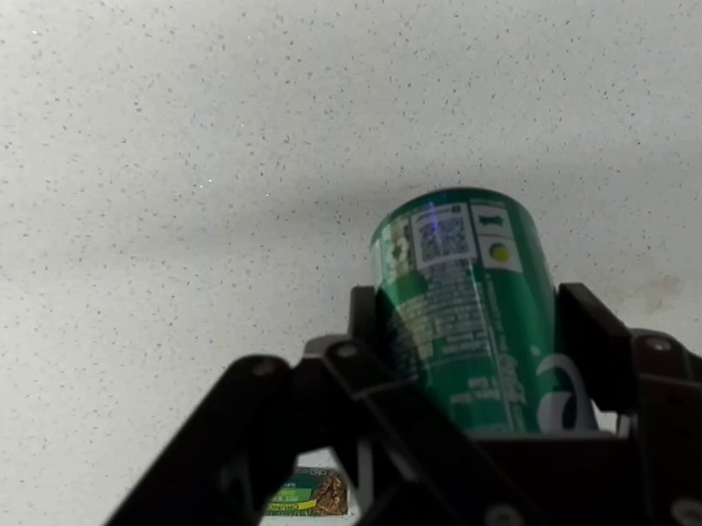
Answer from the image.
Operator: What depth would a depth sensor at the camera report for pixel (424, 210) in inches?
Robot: 6.4 in.
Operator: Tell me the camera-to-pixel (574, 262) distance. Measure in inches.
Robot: 18.0 in.
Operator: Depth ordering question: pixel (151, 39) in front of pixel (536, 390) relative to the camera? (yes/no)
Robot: No.
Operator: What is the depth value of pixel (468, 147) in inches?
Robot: 16.0 in.
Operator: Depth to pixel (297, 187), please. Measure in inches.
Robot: 15.6 in.
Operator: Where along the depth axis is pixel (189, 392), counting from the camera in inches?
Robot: 17.3 in.
